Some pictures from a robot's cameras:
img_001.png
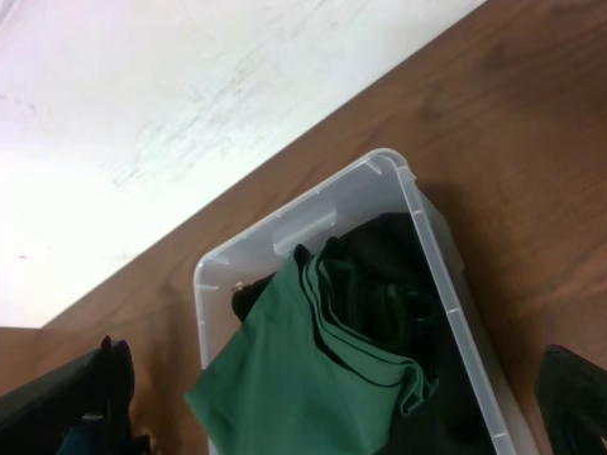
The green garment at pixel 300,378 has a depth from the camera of 34.7 centimeters.
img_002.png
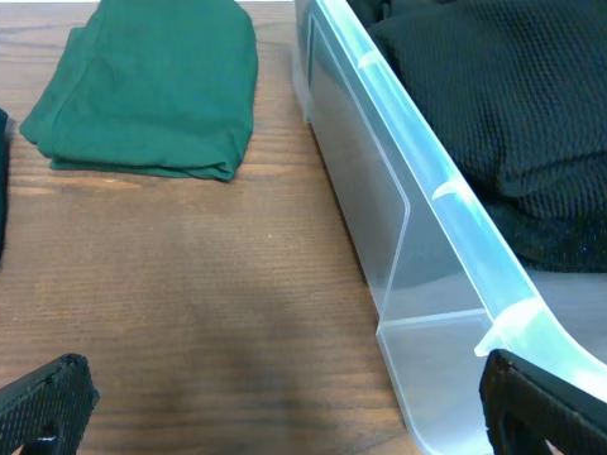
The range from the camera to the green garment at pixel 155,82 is 33.0 centimeters.
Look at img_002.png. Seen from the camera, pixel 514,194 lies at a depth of 22.2 centimeters.
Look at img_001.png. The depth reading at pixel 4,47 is 41.7 centimeters.
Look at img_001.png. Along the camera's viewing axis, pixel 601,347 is 31.9 centimeters out.
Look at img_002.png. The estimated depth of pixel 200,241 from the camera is 26.9 centimeters.
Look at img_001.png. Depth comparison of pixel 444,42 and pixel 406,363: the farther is pixel 444,42.
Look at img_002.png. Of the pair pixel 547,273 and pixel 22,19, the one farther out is pixel 22,19.
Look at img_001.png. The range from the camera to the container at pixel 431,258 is 30.8 centimeters.
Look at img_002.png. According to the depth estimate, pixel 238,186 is 30.6 centimeters from the camera.
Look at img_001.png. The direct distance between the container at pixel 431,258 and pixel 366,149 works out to 25.2 centimeters.
